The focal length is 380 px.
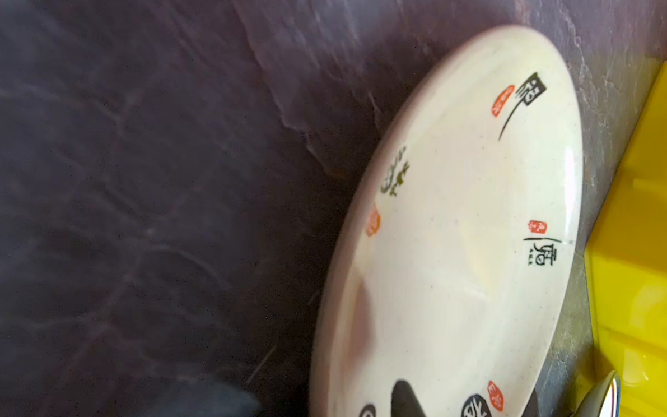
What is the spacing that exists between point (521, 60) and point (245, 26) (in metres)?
0.083

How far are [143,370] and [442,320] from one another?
89 mm

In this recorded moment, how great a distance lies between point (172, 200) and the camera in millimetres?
68

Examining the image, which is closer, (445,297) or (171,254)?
(171,254)

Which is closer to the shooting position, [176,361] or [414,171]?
[176,361]

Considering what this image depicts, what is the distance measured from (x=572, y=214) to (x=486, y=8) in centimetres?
8.9

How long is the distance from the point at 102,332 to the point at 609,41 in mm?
269

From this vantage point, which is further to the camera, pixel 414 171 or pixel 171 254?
pixel 414 171

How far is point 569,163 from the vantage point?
0.146 metres

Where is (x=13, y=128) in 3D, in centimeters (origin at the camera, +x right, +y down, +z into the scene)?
(-4.3, -1.0, 5.3)

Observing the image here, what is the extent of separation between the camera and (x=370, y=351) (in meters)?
0.099

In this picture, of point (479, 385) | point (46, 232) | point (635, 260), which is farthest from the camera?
point (635, 260)

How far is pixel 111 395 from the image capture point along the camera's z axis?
2.70 inches

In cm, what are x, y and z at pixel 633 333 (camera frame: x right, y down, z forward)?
(22.7, 8.8, 27.8)

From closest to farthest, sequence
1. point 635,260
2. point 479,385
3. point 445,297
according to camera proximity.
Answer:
point 445,297
point 479,385
point 635,260

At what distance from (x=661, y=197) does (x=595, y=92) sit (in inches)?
3.76

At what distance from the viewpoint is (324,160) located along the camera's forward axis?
89mm

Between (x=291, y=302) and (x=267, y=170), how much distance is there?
0.100 feet

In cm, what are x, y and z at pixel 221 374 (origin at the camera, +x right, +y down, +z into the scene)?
(-2.3, 3.2, 8.3)

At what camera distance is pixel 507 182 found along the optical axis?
0.134 metres

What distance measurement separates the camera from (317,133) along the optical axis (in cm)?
8.6

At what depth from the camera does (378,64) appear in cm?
9.4

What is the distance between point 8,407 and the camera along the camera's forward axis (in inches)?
2.34
